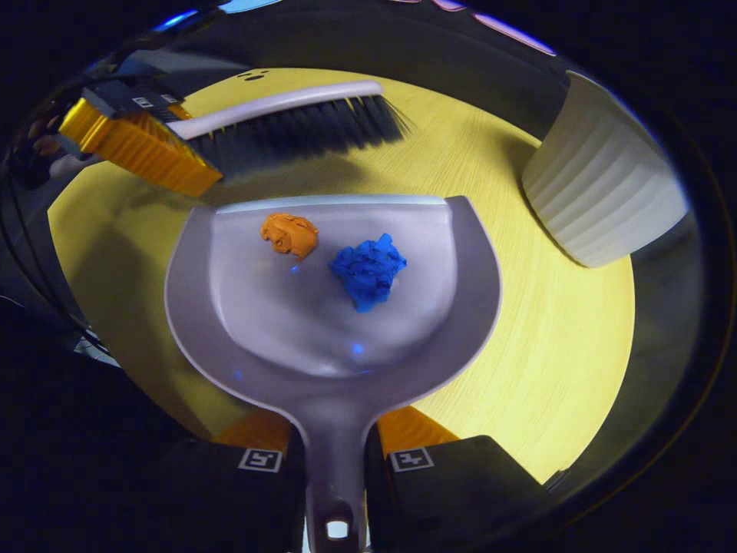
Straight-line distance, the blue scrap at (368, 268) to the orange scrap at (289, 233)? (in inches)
2.3 inches

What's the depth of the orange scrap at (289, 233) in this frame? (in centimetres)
15.6 centimetres

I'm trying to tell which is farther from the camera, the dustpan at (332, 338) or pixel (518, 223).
pixel (518, 223)

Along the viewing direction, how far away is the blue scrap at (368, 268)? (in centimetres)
15.6 centimetres

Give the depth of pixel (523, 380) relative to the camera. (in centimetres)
17.1 centimetres

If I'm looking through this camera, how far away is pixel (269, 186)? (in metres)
0.213 metres

